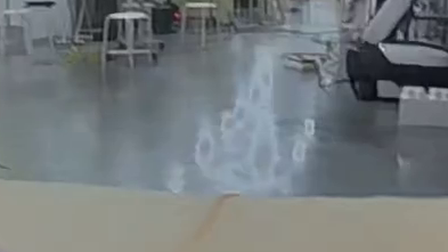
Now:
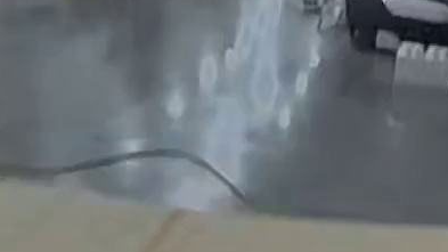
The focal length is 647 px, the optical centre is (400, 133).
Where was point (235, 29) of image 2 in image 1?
[234, 94]
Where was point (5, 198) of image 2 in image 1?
[55, 195]
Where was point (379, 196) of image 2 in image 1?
hidden
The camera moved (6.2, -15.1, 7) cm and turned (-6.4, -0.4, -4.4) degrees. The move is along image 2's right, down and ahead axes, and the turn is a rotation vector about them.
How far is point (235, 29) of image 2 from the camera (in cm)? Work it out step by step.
Match in image 1: (234, 94)
Lens distortion: too large to triangulate
Depth by eye: about 421.2 cm
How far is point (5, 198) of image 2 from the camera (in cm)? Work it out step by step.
Match in image 1: (55, 195)
Lens distortion: too large to triangulate
Depth by eye: about 88.2 cm
